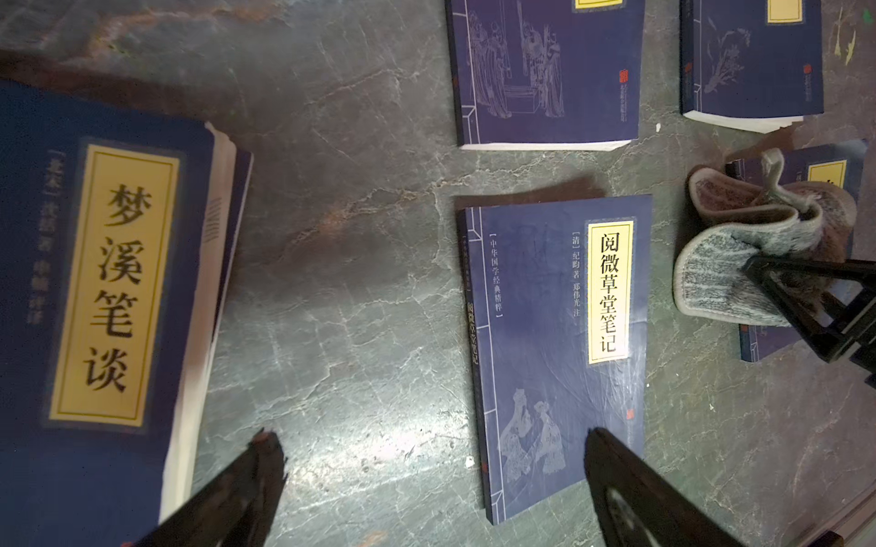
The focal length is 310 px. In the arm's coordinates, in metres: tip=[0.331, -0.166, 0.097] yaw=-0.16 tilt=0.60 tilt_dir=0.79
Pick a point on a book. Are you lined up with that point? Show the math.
Book: pixel (555, 260)
Going straight down, the gripper lands at: (378, 367)
Gap right in the image ≈ 0.116 m
Gap up in the image ≈ 0.057 m
Image right, in the arm's axes = (cos(yaw), sin(yaw)) = (cos(-0.16), sin(-0.16)) = (0.987, -0.159)
Image up, in the arm's axes = (-sin(yaw), cos(yaw)) = (0.159, 0.987)
Move = gap right * image right + gap up * image up = 0.116 * (0.987, -0.159) + 0.057 * (0.159, 0.987) = (0.124, 0.038) m
New position = tip + move = (0.331, -0.166) + (0.124, 0.038) = (0.455, -0.128) m
Length of the move = sqrt(0.124^2 + 0.038^2) = 0.130 m
Lined up (within 0.02 m)? 0.130 >= 0.02, so no
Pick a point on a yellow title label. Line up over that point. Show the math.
Yellow title label: pixel (129, 181)
Going straight down, the gripper lands at: (378, 367)
Gap right in the image ≈ -0.096 m
Gap up in the image ≈ 0.082 m
Image right, in the arm's axes = (cos(yaw), sin(yaw)) = (cos(-0.16), sin(-0.16)) = (0.987, -0.159)
Image up, in the arm's axes = (-sin(yaw), cos(yaw)) = (0.159, 0.987)
Move = gap right * image right + gap up * image up = -0.096 * (0.987, -0.159) + 0.082 * (0.159, 0.987) = (-0.082, 0.096) m
New position = tip + move = (0.331, -0.166) + (-0.082, 0.096) = (0.249, -0.070) m
Length of the move = sqrt((-0.082)^2 + 0.096^2) = 0.126 m
Lined up before moving (within 0.02 m)? 0.126 >= 0.02, so no
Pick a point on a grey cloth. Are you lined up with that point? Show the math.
Grey cloth: pixel (795, 221)
Going straight down, the gripper lands at: (378, 367)
Gap right in the image ≈ 0.285 m
Gap up in the image ≈ 0.084 m
Image right, in the arm's axes = (cos(yaw), sin(yaw)) = (cos(-0.16), sin(-0.16)) = (0.987, -0.159)
Image up, in the arm's axes = (-sin(yaw), cos(yaw)) = (0.159, 0.987)
Move = gap right * image right + gap up * image up = 0.285 * (0.987, -0.159) + 0.084 * (0.159, 0.987) = (0.295, 0.038) m
New position = tip + move = (0.331, -0.166) + (0.295, 0.038) = (0.626, -0.128) m
Length of the move = sqrt(0.295^2 + 0.038^2) = 0.297 m
Lined up (within 0.02 m)? 0.297 >= 0.02, so no
